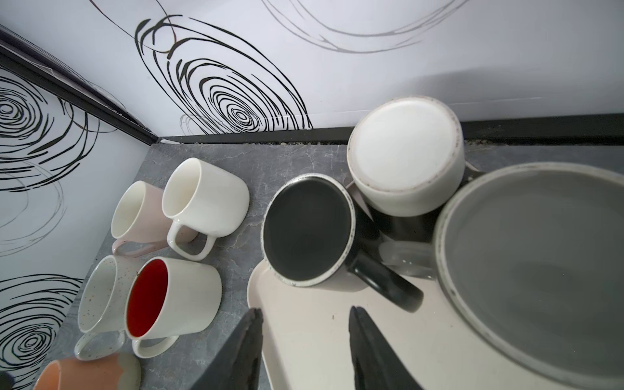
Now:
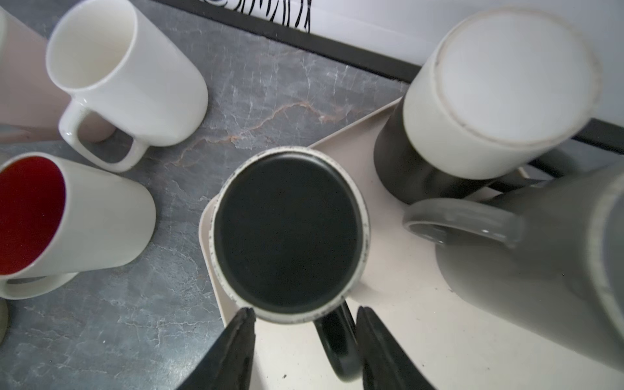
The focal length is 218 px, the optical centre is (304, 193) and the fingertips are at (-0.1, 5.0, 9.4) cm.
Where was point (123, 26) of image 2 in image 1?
[196, 172]
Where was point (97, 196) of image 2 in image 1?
[185, 279]
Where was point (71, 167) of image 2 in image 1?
[172, 262]
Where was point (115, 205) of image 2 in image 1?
[195, 283]
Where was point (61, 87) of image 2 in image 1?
[168, 216]
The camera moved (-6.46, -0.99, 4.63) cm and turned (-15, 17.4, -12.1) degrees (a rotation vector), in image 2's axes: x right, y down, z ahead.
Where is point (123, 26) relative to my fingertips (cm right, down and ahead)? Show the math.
Match in image 1: (196, 172)
Lens distortion: small, but non-square pixels can throw off triangulation
Depth ≈ 18.0 cm
Right of the camera ≈ -15.0 cm
Down from the camera ≈ -13.0 cm
From the fingertips = (right, down, depth) - fingertips = (-15.0, -13.0, 18.0) - (-0.1, 5.0, 9.4) = (-14.9, -18.0, 8.6) cm
Is that point where the fingertips would close? no
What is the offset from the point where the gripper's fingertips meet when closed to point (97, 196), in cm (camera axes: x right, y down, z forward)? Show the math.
Match in image 1: (185, 279)
Lens distortion: small
With the camera's turn undone = (185, 279) rotated by (15, -17.4, 12.1) degrees = (76, 192)
Parallax in x = 76 - 97 = -21 px
Pixels from centre = 76 - 304 = -228 px
Depth = (focal length * move right - pixels from centre * move ahead) / parallax = (218 * (-6.46) - (-228) * 4.63) / (-21) = (-1408.28 - (-1055.64)) / (-21) = -352.64 / (-21) = 16.8 cm
Right of the camera = (x - centre x) * depth / focal length = (97 - 304) * 16.8 / 218 = -16.0 cm
Down from the camera = (y - centre y) * depth / focal length = (196 - 193) * 16.8 / 218 = 0.2 cm
From the fingertips = (right, down, depth) - fingertips = (-16.0, 0.2, 16.8) - (-0.1, 5.0, 9.4) = (-15.9, -4.8, 7.4) cm
Is that point where the fingertips would close? no
